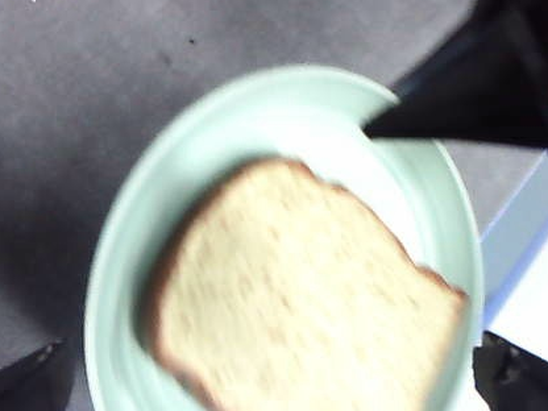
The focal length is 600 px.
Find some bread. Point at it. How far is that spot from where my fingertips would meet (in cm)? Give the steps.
Where the fingertips would meet: at (276, 353), depth ≈ 13.3 cm
Bread: at (295, 316), depth ≈ 22.3 cm
Ahead = object depth − fingertip depth = 22.3 − 13.3 = 9.0 cm
Right of the fingertips ≈ 0.7 cm
Down from the fingertips ≈ 0.5 cm
Straight-line distance = √(ahead² + right² + down²) = √(9.0² + 0.7² + 0.5²) = 9.0 cm
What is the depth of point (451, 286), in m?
0.256
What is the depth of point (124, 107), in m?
0.381
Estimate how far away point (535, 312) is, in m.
0.454
